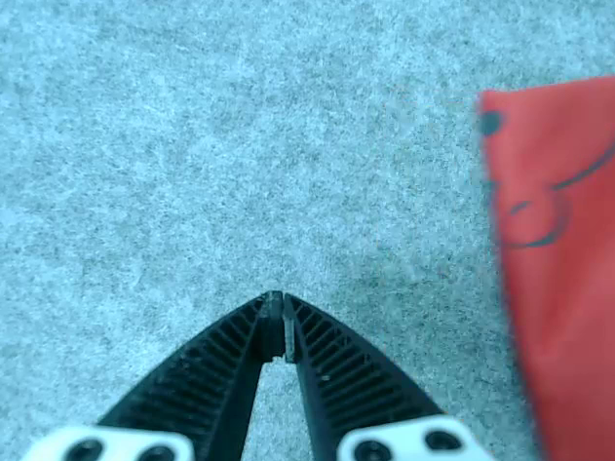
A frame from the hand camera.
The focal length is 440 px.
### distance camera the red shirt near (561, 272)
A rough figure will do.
approximately 16 centimeters

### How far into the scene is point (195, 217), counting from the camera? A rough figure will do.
approximately 17 centimeters

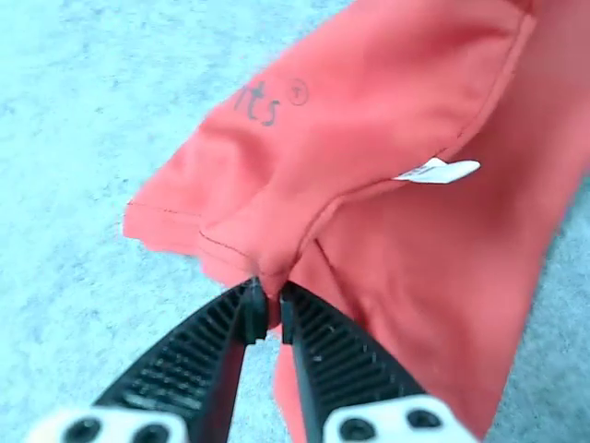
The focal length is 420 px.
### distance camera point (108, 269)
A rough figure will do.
approximately 23 centimeters

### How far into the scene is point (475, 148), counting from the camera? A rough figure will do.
approximately 19 centimeters

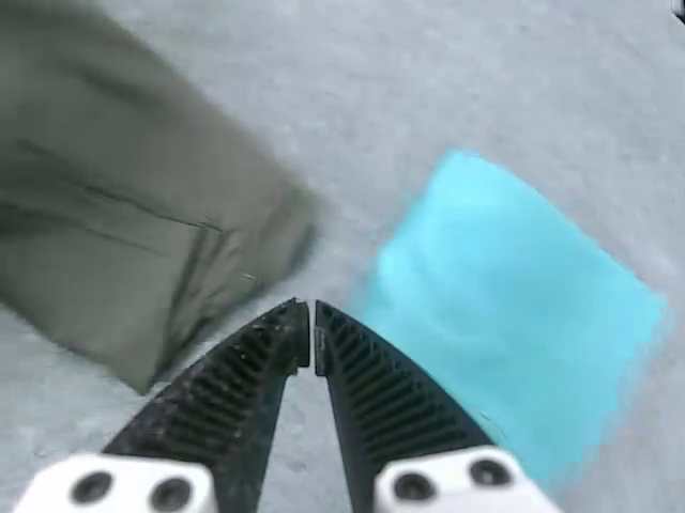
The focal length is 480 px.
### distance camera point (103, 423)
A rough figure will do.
approximately 25 centimeters

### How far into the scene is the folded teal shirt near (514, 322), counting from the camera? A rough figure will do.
approximately 27 centimeters

